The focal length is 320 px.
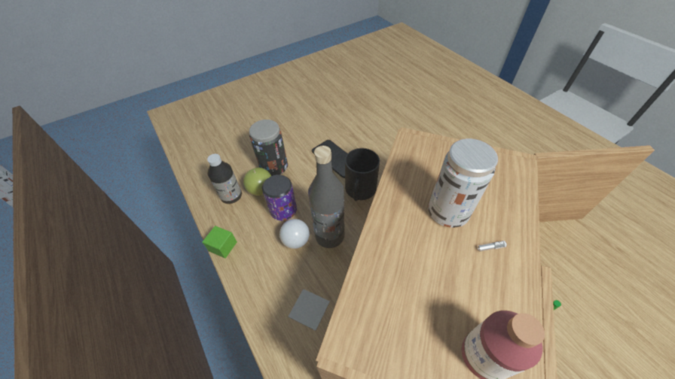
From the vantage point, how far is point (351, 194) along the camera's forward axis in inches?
34.77

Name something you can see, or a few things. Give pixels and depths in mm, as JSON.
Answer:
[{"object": "battery", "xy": [491, 246], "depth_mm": 500}, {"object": "can", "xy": [279, 197], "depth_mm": 768}, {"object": "cube", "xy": [220, 241], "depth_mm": 759}, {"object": "bottle", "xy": [503, 345], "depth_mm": 330}]

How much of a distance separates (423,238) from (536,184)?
24.9 cm

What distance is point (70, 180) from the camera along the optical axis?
3.390 feet

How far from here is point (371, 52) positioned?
4.517ft

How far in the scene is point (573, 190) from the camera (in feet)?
2.38

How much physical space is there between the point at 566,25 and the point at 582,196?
200.3cm

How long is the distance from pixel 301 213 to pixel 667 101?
2322 millimetres

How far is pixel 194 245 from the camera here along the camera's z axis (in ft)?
6.10

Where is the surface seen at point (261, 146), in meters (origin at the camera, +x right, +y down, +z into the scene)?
(-0.202, -0.115, 0.846)

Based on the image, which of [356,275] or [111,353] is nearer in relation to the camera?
[356,275]

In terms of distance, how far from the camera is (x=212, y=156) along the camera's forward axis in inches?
31.26

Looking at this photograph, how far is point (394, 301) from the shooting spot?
46.0 cm

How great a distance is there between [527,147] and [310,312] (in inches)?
32.48

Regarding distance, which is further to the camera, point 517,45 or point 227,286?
point 517,45

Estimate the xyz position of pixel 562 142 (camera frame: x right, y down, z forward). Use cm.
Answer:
(71.0, -14.9, 100.9)

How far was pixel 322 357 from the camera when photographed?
0.42 m

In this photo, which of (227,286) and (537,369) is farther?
(227,286)
